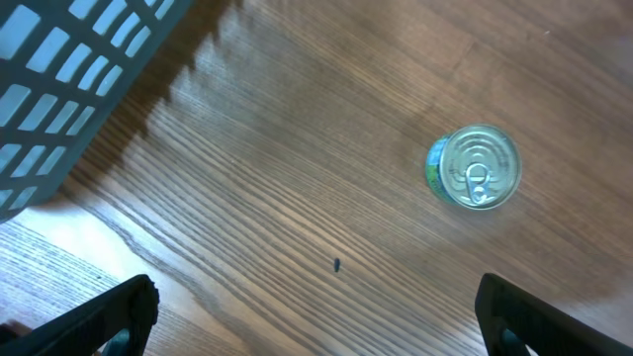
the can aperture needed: 81 millimeters
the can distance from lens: 281 millimeters
